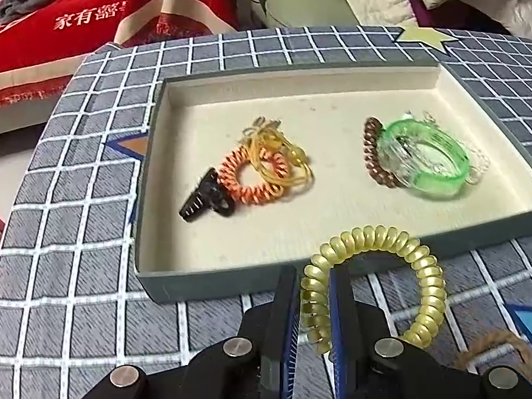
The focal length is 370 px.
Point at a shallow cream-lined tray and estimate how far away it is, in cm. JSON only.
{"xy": [214, 256], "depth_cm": 22.4}
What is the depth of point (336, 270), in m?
0.115
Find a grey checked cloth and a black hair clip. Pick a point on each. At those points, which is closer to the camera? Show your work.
Grey checked cloth: pixel (68, 313), depth ~ 18.4 cm
Black hair clip: pixel (210, 195), depth ~ 24.1 cm
Depths: 18.4 < 24.1
Answer: grey checked cloth
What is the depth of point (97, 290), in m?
0.199
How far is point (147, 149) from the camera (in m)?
0.243
